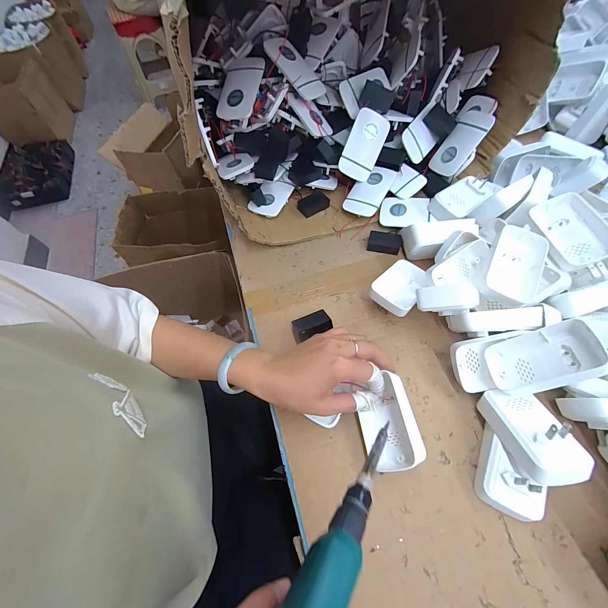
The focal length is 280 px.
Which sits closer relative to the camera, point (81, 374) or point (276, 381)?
point (81, 374)

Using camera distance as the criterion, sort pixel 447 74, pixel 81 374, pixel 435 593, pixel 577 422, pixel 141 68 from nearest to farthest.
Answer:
pixel 81 374 < pixel 435 593 < pixel 577 422 < pixel 447 74 < pixel 141 68

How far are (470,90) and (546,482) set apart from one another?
558mm

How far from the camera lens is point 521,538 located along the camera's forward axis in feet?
0.900

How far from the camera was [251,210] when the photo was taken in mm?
473

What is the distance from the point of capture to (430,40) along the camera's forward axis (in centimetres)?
54.0

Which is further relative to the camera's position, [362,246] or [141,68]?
[141,68]

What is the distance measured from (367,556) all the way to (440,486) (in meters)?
0.101

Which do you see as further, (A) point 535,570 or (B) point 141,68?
(B) point 141,68

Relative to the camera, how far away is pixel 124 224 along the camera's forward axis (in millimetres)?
1051

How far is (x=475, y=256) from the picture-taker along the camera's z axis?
0.381 metres

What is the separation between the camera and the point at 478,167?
0.472 m

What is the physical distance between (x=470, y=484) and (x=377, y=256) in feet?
1.020

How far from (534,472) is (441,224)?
302 mm

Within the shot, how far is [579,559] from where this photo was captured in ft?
0.876

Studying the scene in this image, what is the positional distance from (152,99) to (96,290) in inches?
96.93

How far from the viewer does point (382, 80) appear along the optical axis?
1.496 ft

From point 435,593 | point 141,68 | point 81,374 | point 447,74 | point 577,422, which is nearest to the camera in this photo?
point 81,374

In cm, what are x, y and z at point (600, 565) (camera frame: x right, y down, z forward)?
(27.9, 24.7, 26.3)

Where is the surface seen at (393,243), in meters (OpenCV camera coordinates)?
(0.141, -0.095, 0.442)

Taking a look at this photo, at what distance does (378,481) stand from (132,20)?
2537 mm

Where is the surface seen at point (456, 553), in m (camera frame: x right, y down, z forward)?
(0.148, 0.242, 0.271)

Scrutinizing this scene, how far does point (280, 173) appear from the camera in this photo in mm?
477
